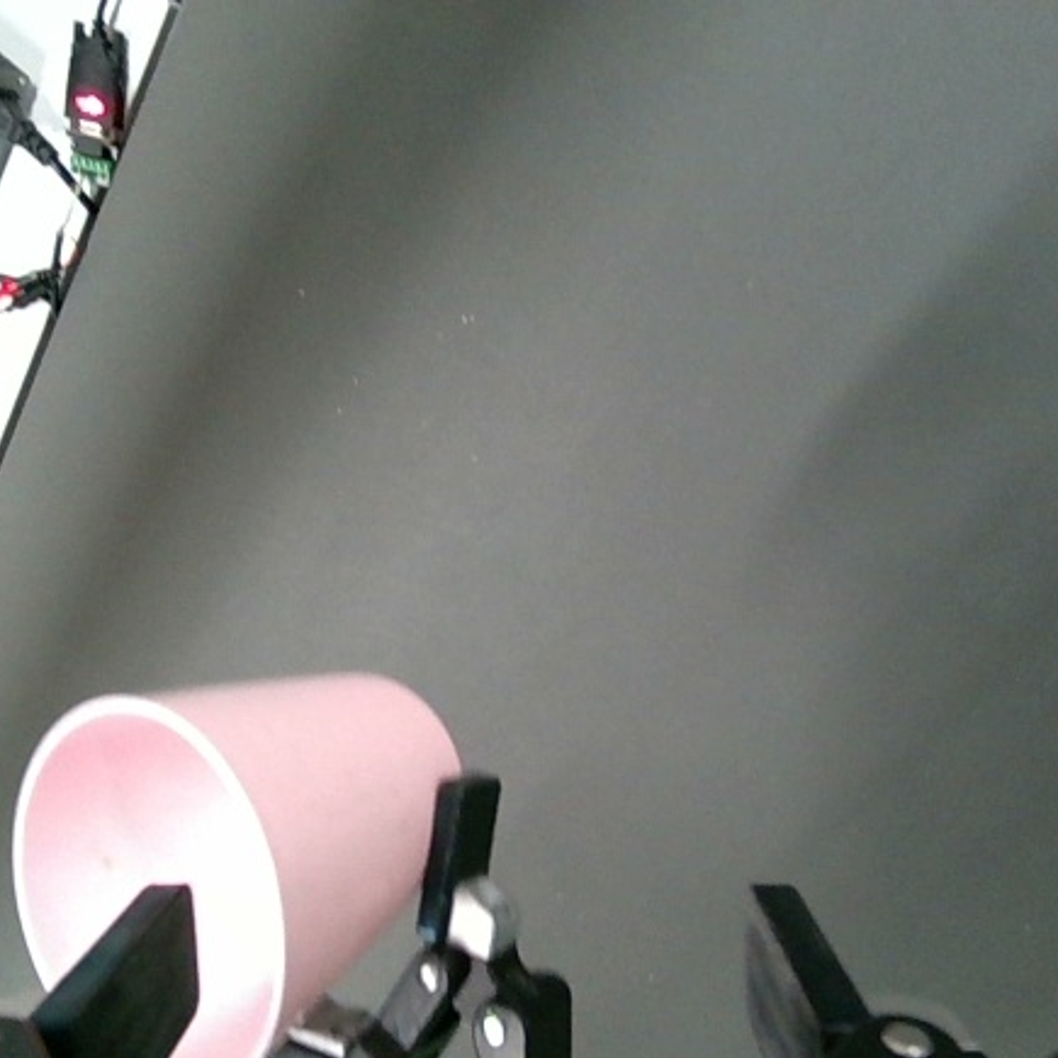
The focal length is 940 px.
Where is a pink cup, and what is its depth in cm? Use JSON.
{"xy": [278, 796], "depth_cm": 17.3}
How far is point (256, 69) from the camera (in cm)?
54.8
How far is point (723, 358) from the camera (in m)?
0.516
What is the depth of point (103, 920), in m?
0.209
